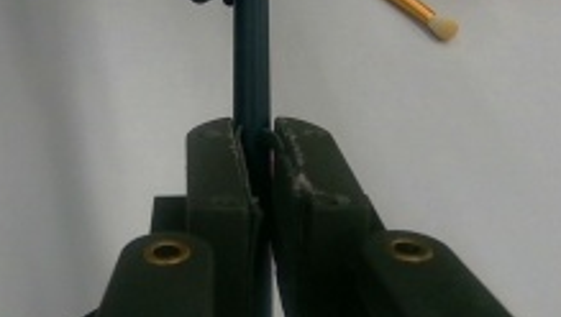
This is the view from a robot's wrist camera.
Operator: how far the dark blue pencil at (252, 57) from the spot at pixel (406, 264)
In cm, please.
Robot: That's roughly 4.4 cm.
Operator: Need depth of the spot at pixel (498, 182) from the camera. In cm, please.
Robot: Estimated at 24.1 cm.
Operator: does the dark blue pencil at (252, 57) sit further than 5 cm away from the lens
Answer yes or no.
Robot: yes
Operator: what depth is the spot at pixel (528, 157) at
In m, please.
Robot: It's about 0.256 m away.
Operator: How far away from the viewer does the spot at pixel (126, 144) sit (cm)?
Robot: It's about 19.4 cm away.
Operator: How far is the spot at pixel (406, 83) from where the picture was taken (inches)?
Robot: Close to 10.2 in.
